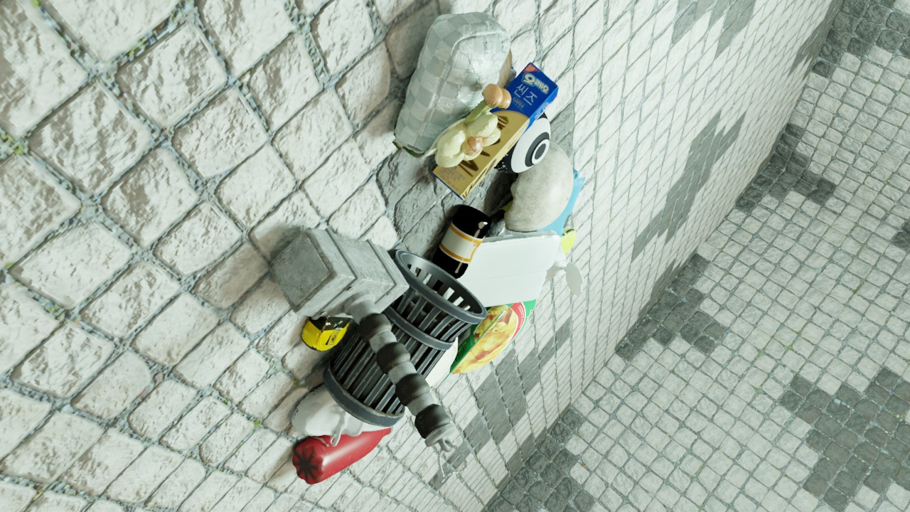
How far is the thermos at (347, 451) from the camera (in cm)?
117.5
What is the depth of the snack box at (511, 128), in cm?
91.9
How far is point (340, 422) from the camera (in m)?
1.067
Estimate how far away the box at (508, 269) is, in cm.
119.8
